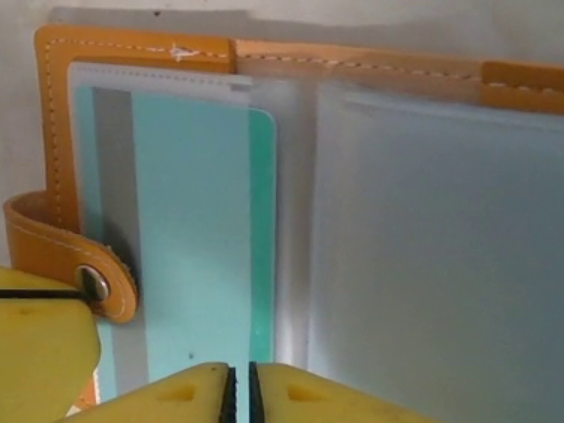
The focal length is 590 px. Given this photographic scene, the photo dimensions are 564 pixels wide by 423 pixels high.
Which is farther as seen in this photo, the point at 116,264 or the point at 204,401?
the point at 116,264

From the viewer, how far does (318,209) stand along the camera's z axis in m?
0.11

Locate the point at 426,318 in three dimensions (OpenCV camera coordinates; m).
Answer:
(0.023, 0.017, 0.100)

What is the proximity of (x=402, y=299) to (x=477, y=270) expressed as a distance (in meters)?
0.01

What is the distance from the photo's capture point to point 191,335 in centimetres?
12.6

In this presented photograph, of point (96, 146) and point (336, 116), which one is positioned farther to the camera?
point (96, 146)

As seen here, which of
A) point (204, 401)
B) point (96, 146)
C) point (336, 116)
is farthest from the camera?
point (96, 146)

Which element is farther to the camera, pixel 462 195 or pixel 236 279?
pixel 236 279

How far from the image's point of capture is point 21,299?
4.99 inches

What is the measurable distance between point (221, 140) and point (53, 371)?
5.9 cm

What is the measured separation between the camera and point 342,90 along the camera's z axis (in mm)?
98

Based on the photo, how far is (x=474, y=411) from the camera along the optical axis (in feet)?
0.33

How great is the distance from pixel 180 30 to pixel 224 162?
0.03 m

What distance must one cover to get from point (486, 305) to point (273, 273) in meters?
0.04

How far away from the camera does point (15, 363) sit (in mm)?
110

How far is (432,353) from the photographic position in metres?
0.10

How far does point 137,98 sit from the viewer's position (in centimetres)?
11.7

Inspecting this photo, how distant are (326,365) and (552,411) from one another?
1.47 inches

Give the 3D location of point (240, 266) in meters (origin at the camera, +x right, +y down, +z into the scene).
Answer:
(-0.008, 0.010, 0.114)

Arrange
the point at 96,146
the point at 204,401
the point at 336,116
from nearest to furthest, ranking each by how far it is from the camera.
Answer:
1. the point at 204,401
2. the point at 336,116
3. the point at 96,146

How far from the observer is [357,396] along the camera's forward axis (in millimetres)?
79

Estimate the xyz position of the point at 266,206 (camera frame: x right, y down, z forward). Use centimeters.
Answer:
(-0.3, -0.1, 10.8)

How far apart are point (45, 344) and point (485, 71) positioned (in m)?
0.10
